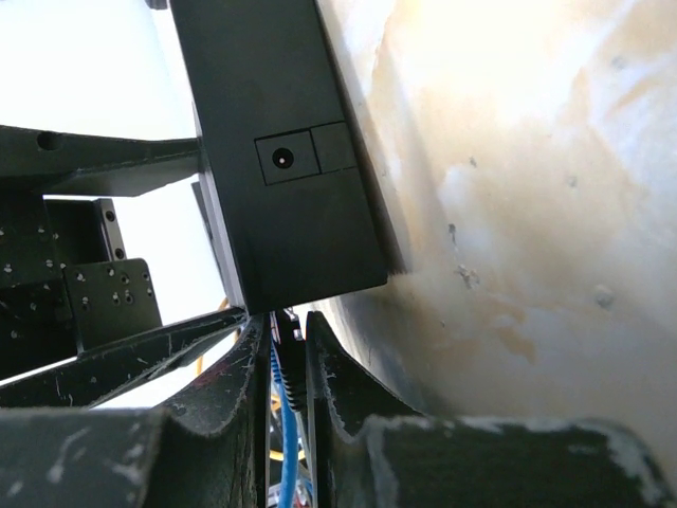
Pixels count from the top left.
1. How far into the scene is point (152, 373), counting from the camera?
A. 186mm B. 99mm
A
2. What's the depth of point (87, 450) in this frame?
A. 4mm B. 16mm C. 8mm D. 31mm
D
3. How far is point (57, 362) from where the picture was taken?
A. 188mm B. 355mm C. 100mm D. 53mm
A
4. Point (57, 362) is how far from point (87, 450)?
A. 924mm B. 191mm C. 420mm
B
